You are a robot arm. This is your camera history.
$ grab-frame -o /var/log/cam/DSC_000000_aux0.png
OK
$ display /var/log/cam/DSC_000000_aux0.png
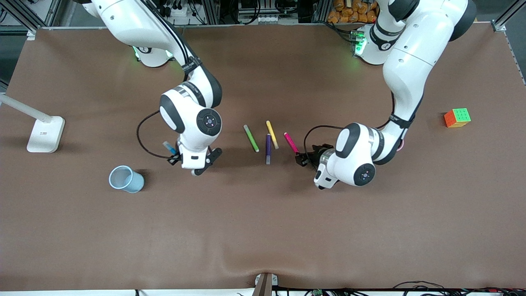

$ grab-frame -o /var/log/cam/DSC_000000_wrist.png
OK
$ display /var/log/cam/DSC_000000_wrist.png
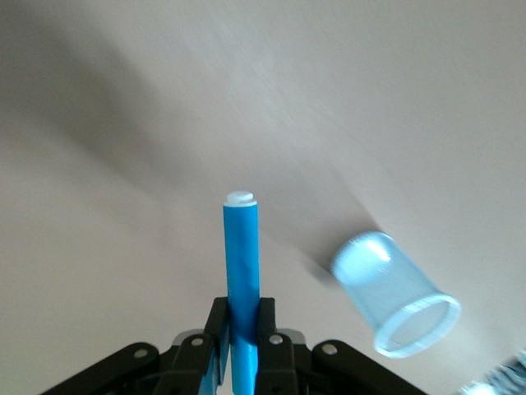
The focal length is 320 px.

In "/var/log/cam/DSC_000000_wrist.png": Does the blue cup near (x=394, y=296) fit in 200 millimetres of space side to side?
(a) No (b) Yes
b
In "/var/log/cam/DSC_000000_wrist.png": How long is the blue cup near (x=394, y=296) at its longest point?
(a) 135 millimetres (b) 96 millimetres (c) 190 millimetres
a
